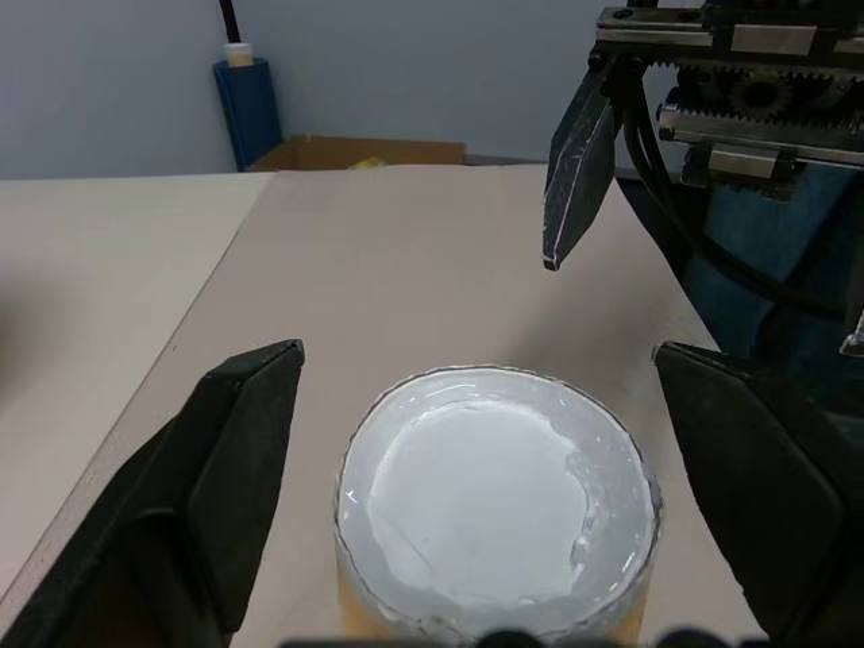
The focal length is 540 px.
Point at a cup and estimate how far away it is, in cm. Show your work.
Position in the image: (496, 505)
Endpoints: (335, 505), (660, 505)
Size in pixels = 660 - 335 = 325 px
Actual size ≈ 4.7 cm
Distance from the camera = focal length · actual size / size in pixels = 540 · 4.7 / 325 = 7.8 cm
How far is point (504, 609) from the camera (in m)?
0.066
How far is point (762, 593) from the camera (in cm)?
7.0
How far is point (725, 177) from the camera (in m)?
0.159
